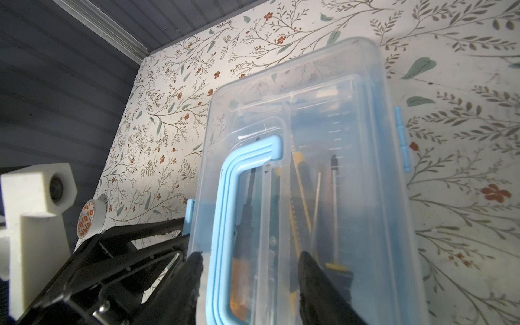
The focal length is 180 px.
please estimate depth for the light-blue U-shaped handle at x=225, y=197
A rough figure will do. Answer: 13 cm
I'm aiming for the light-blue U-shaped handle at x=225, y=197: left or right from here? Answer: left
